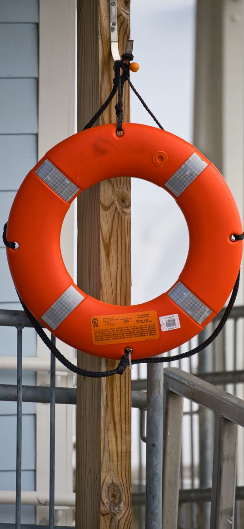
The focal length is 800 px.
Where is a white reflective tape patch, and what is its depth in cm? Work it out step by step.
Pixel: (57, 181)
Endpoints: (40, 165), (73, 196)
Apparent size = √((73 - 40)² + (196 - 165)²) = 45 px
Physical size ≈ 11.9 cm
Distance from the camera = focal length × physical size / apparent size = 800 × 11.9 / 45 = 211.6 cm
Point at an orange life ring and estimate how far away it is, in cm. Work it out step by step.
Pixel: (53, 272)
Endpoints: (18, 191), (229, 291)
Apparent size = √((229 - 18)² + (291 - 191)²) = 233 px
Physical size ≈ 61.2 cm
Distance from the camera = focal length × physical size / apparent size = 800 × 61.2 / 233 = 210.1 cm
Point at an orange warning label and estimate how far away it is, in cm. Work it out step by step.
Pixel: (124, 328)
Endpoints: (92, 331), (157, 324)
Apparent size = √((157 - 92)² + (331 - 324)²) = 65 px
Physical size ≈ 17.4 cm
Distance from the camera = focal length × physical size / apparent size = 800 × 17.4 / 65 = 214.2 cm
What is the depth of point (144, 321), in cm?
209.4
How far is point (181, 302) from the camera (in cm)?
211.6
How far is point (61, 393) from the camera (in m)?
2.411
